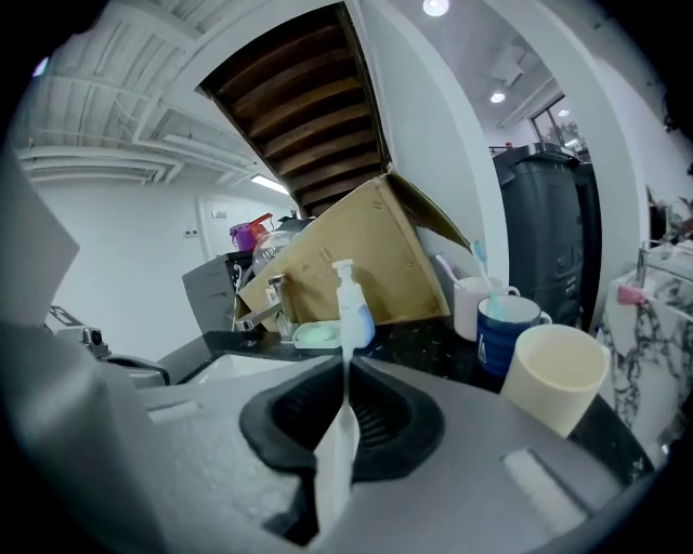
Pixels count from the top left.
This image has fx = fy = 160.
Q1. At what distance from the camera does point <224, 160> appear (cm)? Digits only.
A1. 157.0

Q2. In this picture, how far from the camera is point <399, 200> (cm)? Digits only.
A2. 27.3

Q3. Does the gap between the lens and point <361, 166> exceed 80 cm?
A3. Yep

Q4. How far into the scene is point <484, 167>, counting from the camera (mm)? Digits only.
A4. 382

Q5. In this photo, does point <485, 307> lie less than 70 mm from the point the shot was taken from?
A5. Nope

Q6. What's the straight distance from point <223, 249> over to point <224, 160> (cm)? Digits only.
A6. 126.6

